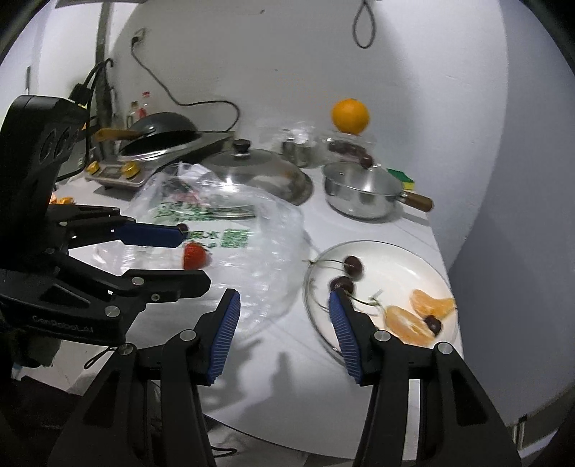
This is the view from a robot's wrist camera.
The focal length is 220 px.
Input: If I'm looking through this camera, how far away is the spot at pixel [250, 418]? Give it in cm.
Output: 14 centimetres
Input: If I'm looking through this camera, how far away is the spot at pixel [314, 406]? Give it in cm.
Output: 15 centimetres
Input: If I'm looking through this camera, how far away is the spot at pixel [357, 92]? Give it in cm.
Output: 53 centimetres
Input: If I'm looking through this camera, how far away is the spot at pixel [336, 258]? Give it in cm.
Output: 27 centimetres
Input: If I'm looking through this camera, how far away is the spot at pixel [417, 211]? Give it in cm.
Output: 45 centimetres
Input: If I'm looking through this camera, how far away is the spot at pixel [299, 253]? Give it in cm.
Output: 25 centimetres
